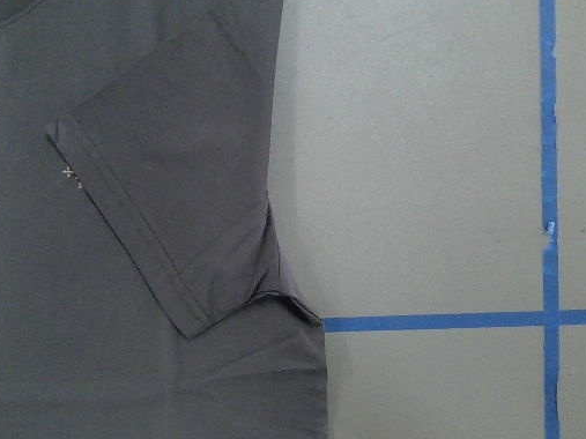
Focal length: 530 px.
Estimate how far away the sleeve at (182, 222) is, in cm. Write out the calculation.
Real size ≈ 19.7 cm
Edge pixels: (161, 43), (196, 334)
Size in pixels = √((196 - 161)² + (334 - 43)²) = 293 px
Distance from the camera = focal length × real size / size in pixels = 530 × 19.7 / 293 = 35.6 cm
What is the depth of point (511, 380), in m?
0.356
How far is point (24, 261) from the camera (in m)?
0.368
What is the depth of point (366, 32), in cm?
35.3
